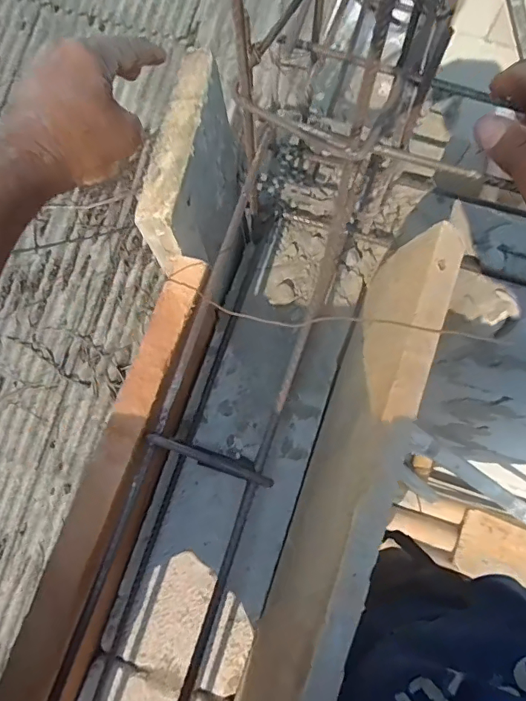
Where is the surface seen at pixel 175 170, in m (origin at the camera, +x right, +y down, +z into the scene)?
(-0.043, -0.089, 0.234)

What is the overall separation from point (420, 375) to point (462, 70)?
1.60 m

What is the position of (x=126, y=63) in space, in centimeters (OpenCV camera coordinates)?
(-9.1, -19.0, 31.6)

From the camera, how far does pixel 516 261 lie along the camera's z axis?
0.38 m

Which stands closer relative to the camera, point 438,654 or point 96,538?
point 96,538

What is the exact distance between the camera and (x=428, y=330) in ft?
0.82

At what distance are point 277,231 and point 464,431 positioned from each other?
0.63 metres

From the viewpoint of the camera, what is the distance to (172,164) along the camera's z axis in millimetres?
234

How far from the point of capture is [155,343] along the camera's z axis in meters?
0.25

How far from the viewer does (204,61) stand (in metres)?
0.25

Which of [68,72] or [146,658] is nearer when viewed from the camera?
[68,72]

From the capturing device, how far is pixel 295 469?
1.142 feet

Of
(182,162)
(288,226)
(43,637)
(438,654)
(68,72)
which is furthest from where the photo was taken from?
(288,226)

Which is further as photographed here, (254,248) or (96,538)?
(254,248)

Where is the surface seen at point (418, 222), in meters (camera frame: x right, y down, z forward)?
(0.125, -0.104, 0.386)

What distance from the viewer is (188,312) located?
0.25m

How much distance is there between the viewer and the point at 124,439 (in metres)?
0.23

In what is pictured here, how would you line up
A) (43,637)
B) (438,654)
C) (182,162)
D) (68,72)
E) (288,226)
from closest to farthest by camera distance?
(43,637) → (182,162) → (68,72) → (438,654) → (288,226)

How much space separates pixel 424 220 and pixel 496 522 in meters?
1.27

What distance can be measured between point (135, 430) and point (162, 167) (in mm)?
130

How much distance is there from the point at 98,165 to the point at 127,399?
0.15m

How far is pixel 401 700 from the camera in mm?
275

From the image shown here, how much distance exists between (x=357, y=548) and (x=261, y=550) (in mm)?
130
